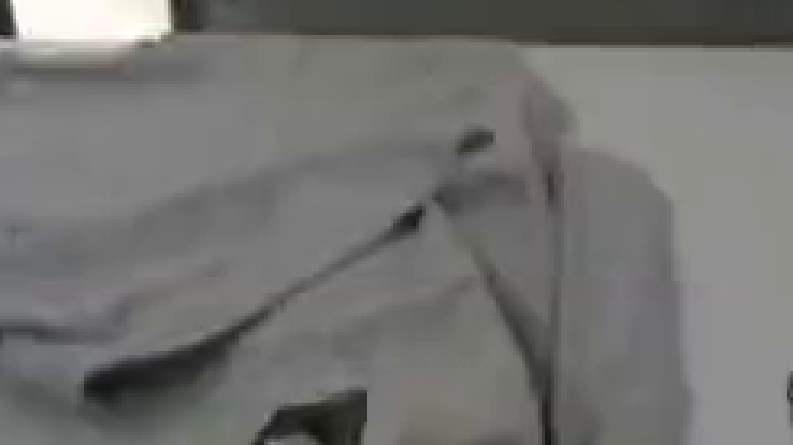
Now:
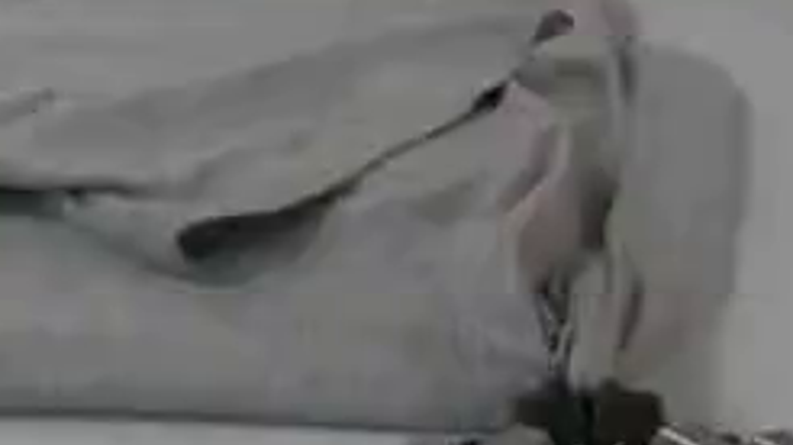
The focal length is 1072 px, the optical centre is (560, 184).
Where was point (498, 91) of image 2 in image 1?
[417, 213]
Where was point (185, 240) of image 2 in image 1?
[92, 383]
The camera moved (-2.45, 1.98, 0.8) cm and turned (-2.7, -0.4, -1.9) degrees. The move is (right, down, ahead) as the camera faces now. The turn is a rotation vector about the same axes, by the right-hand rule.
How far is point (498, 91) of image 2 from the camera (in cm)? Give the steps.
In image 1: (417, 213)
Lens distortion: small
With the camera's turn undone = (417, 213) rotated by (2.7, 0.4, 1.9) degrees = (425, 158)
Parallax in x = 425 - 498 = -73 px
Pixels from centre = 425 - 560 = -135 px
Depth = (focal length × move right - pixels from centre × move ahead) / parallax = (1072 × (-2.45) - (-135) × 0.8) / (-73) = (-2626.4 - (-108)) / (-73) = -2518.4 / (-73) = 34.5 cm
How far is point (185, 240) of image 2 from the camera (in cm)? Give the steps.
In image 1: (92, 383)
Lens distortion: small
With the camera's turn undone = (92, 383) rotated by (2.7, 0.4, 1.9) degrees = (99, 315)
Parallax in x = 99 - 185 = -86 px
Pixels from centre = 99 - 560 = -461 px
Depth = (focal length × move right - pixels from centre × move ahead) / parallax = (1072 × (-2.45) - (-461) × 0.8) / (-86) = (-2626.4 - (-368.8)) / (-86) = -2257.6 / (-86) = 26.3 cm
